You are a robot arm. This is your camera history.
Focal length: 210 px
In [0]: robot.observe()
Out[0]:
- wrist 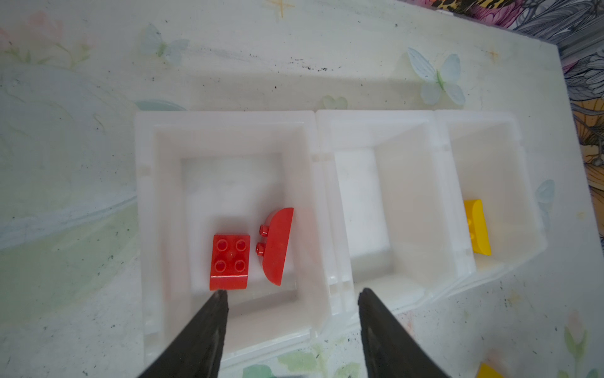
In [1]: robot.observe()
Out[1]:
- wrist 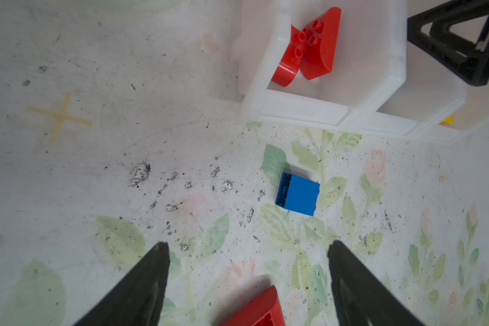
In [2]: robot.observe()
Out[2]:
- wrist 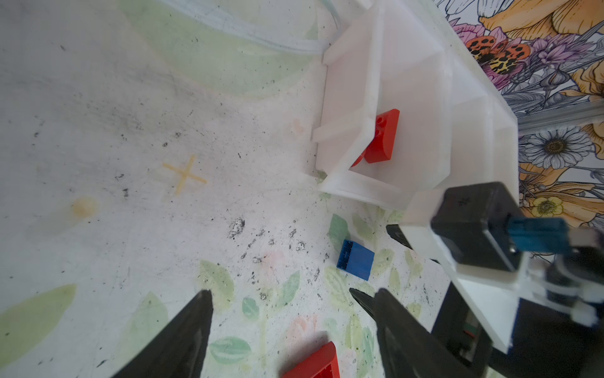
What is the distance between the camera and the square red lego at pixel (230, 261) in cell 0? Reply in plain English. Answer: About 18.4 cm from the camera.
